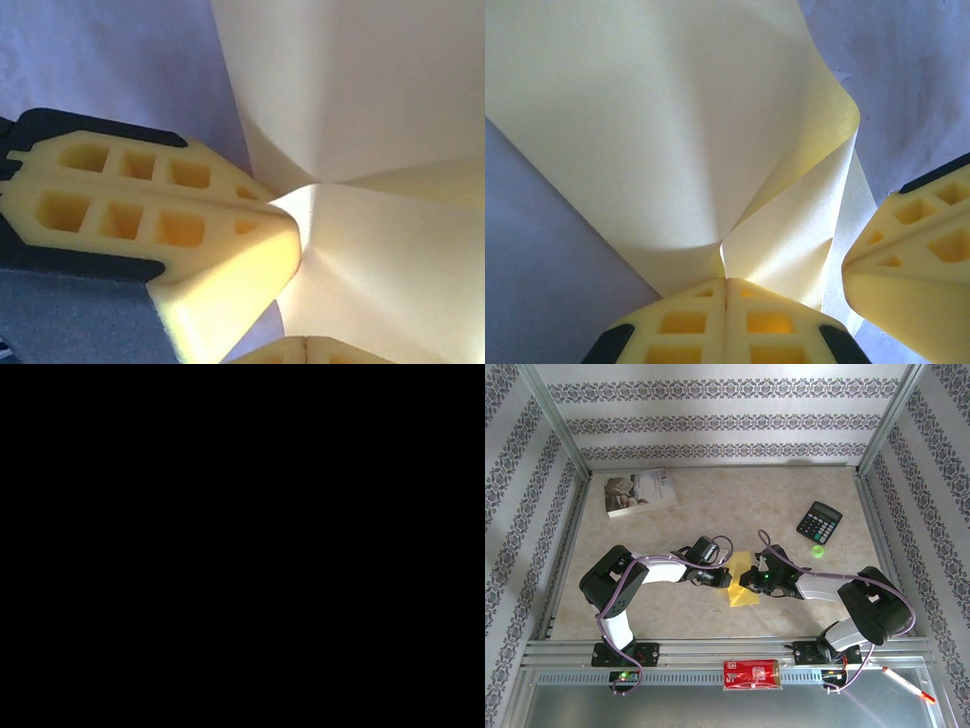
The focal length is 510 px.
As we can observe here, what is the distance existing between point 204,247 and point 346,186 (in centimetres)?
3.3

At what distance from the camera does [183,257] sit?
104 mm

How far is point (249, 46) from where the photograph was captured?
0.123 metres

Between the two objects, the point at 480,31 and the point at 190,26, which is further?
the point at 190,26

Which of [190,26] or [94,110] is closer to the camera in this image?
[190,26]

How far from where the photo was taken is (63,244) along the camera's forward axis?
10.1 centimetres

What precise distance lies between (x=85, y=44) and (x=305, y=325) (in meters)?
0.142

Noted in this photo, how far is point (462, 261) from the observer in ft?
0.290

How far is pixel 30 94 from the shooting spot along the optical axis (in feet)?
0.955

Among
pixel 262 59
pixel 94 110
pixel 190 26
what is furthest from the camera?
pixel 94 110

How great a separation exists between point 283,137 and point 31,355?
2.78 inches

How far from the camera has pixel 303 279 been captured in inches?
5.07

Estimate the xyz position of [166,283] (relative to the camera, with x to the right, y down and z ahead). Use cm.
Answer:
(-1.4, 1.9, 9.8)

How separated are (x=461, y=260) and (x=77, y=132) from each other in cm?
9.3

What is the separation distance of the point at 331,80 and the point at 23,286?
0.070 m

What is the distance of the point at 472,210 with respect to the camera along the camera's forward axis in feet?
0.276

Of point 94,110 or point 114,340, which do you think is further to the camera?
point 94,110

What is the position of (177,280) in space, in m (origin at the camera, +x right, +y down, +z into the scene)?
(-0.012, 0.019, 0.099)

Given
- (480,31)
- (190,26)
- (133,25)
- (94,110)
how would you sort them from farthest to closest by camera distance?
(94,110) → (133,25) → (190,26) → (480,31)

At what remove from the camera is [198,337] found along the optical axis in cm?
10.7

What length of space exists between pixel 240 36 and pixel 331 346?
7.7 cm

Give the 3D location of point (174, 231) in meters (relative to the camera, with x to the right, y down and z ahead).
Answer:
(-0.015, 0.011, 0.115)

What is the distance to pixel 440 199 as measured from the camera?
0.291 ft
